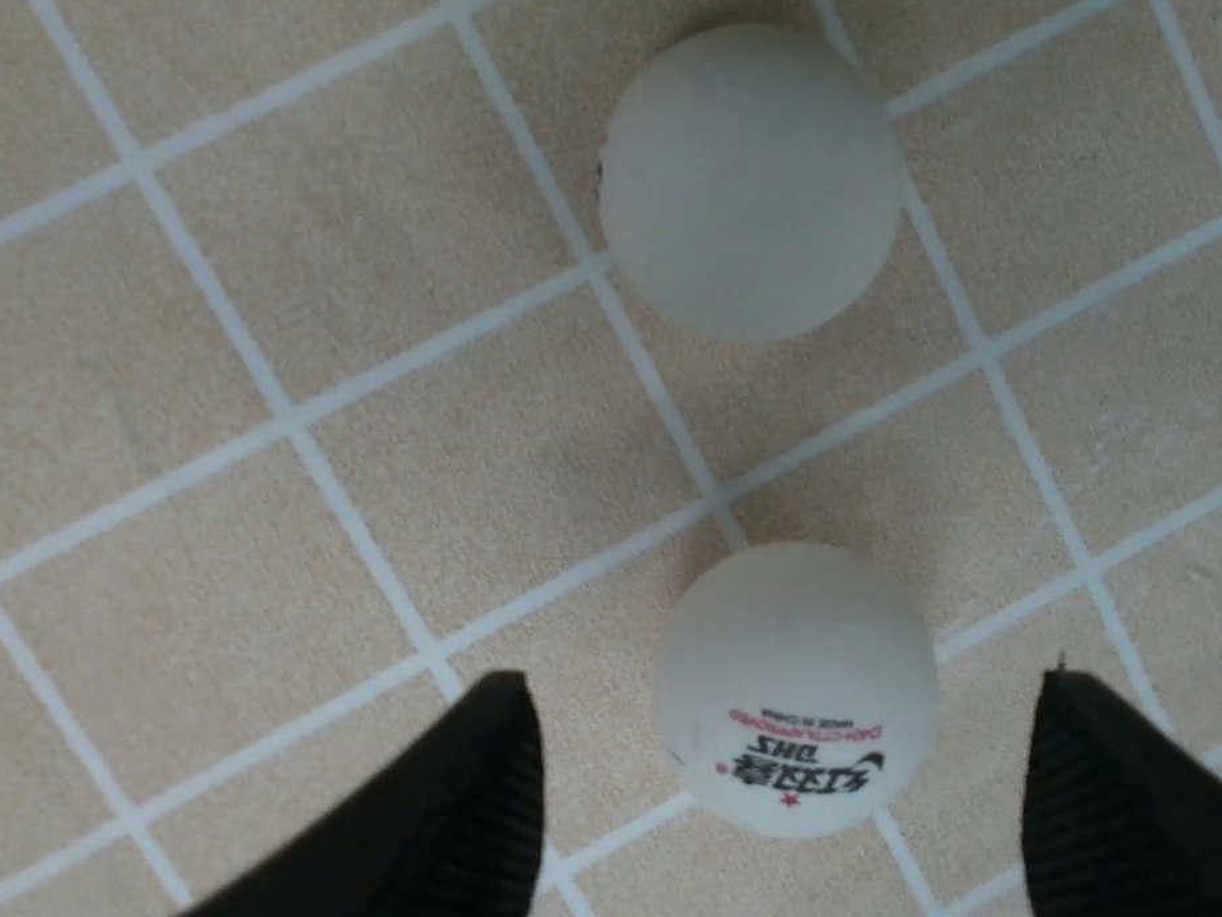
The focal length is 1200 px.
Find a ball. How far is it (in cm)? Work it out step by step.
Location: (750, 157)
Edges: (751, 25), (751, 341)
Size in the image = 341 - 25 = 316 px
Actual size ≈ 3.8 cm
Depth = focal length · actual size / size in the image = 1200 · 3.8 / 316 = 14.4 cm
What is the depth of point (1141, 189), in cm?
18.8
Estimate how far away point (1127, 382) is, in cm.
19.1
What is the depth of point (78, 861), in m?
0.171
